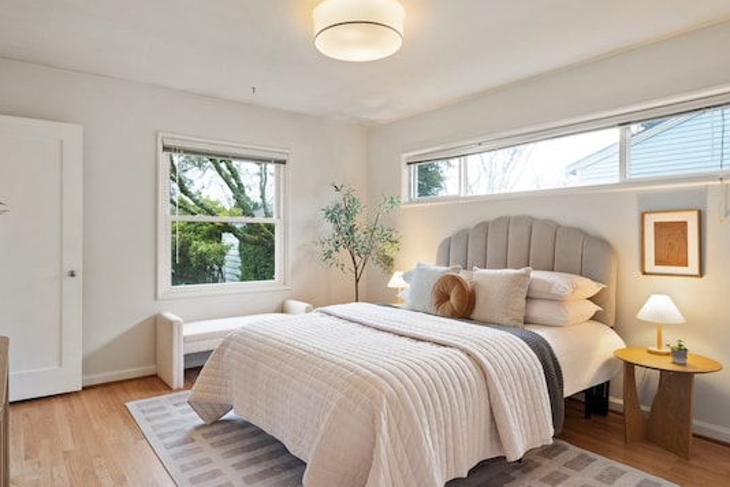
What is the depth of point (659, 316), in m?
2.703
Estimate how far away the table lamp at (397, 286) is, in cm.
430.9
